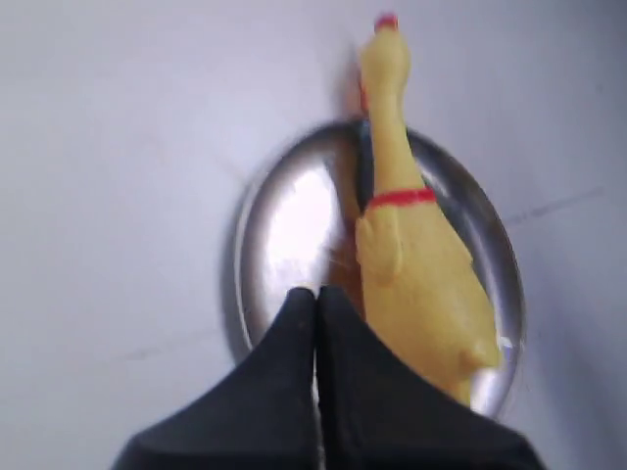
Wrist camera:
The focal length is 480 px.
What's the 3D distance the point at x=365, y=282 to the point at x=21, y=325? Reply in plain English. Roughly 20.3 centimeters in a straight line.
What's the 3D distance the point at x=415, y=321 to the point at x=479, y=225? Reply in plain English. Roughly 17.0 centimeters in a straight line.
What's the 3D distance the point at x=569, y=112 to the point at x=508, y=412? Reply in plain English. Roughly 32.9 centimeters in a straight line.
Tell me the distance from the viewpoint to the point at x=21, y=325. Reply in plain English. I'd estimate 27.1 centimeters.
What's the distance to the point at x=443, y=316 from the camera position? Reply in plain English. Roughly 28.0 centimeters from the viewpoint.
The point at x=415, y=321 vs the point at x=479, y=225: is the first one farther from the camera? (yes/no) No.
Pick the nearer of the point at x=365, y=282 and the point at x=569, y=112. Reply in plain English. Closer: the point at x=365, y=282
